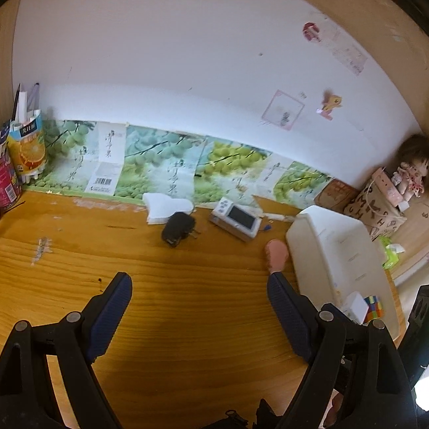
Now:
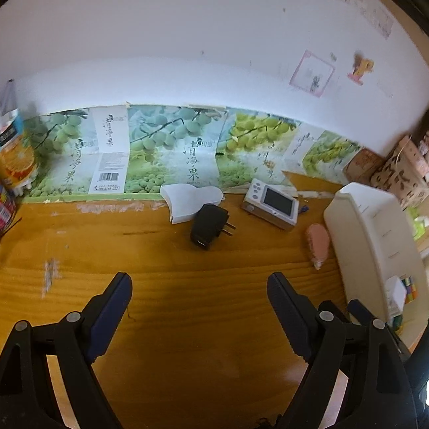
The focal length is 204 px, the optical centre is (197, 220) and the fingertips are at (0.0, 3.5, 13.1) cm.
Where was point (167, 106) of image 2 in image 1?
[158, 129]
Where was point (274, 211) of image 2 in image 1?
[236, 224]
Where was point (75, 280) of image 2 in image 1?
[62, 256]
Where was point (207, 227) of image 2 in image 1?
[176, 229]
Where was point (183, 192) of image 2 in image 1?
[161, 200]
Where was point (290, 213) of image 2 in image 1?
[250, 227]
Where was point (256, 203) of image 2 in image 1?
[221, 216]
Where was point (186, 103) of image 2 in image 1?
[173, 129]
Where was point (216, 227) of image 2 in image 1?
[183, 231]
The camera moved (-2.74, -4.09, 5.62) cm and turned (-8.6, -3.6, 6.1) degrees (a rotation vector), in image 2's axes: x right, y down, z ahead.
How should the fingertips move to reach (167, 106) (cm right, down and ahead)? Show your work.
In image 1: (158, 129)
Lens distortion: too large to triangulate
Depth by eye: about 27.3 cm
Right of the camera: about -4.5 cm
Down from the camera: about -17.4 cm
Offset = (right, down, depth) - fingertips = (-4.5, -17.4, 27.3) - (0.0, 3.5, 13.1) = (-4.5, -20.9, 14.2) cm
Would closing now pinch that exact spot? no
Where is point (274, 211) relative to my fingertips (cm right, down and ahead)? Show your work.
In image 1: (236, 224)
Lens distortion: too large to triangulate
Depth by eye: about 29.1 cm
Right of the camera: about 11.6 cm
Down from the camera: about -1.4 cm
Offset = (right, down, depth) - fingertips = (11.6, -1.4, 29.1) - (0.0, 3.5, 13.1) = (11.6, -4.9, 16.0) cm
Would closing now pinch that exact spot? no
